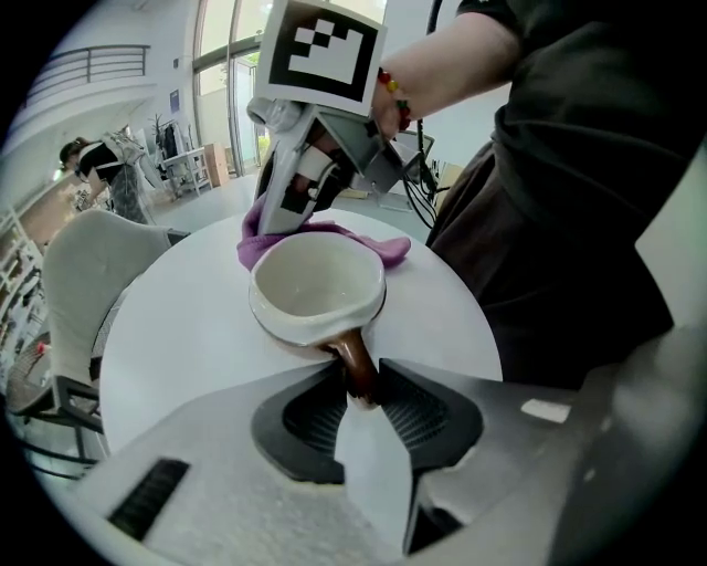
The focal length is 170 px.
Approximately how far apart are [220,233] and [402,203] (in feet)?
8.27

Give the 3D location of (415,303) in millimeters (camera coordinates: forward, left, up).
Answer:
(195, -68, -28)

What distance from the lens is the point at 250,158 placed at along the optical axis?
2.69 m

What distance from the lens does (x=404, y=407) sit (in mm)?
71

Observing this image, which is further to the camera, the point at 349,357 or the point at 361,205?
the point at 361,205

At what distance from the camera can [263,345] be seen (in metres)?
0.14

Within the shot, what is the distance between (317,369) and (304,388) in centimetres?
2.0

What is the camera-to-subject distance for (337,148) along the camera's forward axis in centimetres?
10.2

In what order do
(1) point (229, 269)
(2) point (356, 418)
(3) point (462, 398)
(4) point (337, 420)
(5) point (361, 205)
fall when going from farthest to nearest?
(5) point (361, 205) > (1) point (229, 269) > (2) point (356, 418) > (4) point (337, 420) > (3) point (462, 398)

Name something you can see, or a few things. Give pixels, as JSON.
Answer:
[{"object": "mug", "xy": [316, 281]}]

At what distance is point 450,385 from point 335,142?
155 mm

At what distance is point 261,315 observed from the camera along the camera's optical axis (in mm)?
94

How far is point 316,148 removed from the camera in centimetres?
9.5

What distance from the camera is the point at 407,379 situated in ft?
0.23

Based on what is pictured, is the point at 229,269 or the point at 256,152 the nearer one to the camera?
the point at 229,269

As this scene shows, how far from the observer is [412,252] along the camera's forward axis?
0.27 m

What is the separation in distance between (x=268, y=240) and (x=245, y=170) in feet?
13.57

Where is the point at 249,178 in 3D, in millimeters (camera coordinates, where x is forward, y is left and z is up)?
(2625, 2166, 1992)
